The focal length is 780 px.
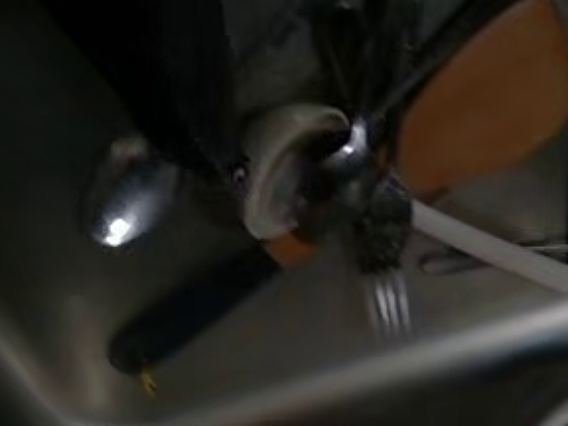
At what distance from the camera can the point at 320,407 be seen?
1.581ft

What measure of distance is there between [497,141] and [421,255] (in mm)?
84

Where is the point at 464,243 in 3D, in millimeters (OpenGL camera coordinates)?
(105, -18, -446)

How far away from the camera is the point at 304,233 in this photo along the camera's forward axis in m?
0.424

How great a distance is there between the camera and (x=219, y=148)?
0.101 m

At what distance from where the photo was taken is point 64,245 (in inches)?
16.62

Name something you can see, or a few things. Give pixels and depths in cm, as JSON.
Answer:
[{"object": "spoon", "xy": [129, 206], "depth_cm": 39.5}, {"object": "fork", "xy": [381, 286], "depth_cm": 46.1}, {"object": "wooden spatula", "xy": [494, 97], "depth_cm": 39.7}]

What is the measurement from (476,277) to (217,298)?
15.7cm

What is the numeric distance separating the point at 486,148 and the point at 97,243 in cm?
20.9

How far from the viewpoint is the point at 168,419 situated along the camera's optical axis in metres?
0.480

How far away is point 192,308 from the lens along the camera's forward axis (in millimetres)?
448

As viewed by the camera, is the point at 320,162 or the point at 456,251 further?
the point at 456,251

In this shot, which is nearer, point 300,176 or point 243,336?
point 300,176

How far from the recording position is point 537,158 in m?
0.436

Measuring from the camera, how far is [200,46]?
0.285ft

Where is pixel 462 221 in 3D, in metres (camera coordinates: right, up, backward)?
(0.104, -0.005, -0.451)

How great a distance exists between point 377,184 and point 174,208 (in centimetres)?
10.6
